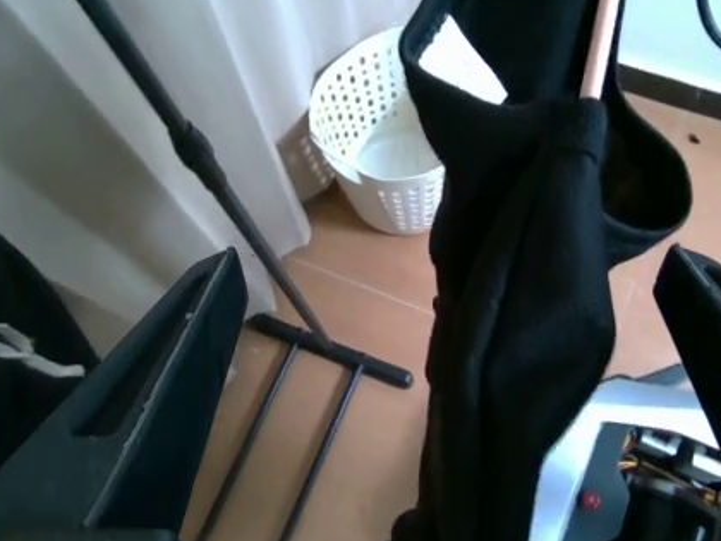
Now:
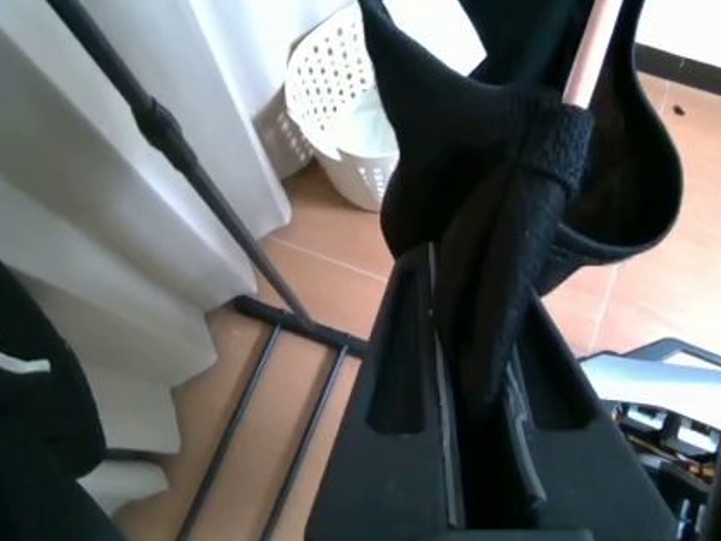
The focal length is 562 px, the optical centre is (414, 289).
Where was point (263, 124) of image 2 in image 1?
[287, 148]
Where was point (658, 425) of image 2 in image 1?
[672, 450]
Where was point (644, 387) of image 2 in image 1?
[659, 412]
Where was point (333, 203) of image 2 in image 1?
[352, 225]
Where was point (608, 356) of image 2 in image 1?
[622, 380]
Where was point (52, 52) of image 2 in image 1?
[95, 79]
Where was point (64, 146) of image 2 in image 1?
[101, 166]
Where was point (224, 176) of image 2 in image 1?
[248, 197]
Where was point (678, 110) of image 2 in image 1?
[693, 139]
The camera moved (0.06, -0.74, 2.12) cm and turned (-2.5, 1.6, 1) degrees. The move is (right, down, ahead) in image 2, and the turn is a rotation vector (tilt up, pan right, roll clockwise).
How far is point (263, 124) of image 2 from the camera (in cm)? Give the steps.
Match in image 1: (287, 148)
Lens distortion: small
Corrected for the turn = (287, 148) rotated by (2.5, -1.6, -1) degrees = (266, 123)
Disparity in x = 266 - 263 = 3 px, too small to triangulate
Estimated depth ~ 110.1 cm
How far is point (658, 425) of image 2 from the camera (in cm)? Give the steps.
Match in image 1: (672, 450)
Lens distortion: small
Corrected for the turn = (672, 450) rotated by (2.5, -1.6, -1) degrees = (653, 418)
Disparity in y = 418 - 425 = -7 px, too small to triangulate
Estimated depth ~ 109.3 cm
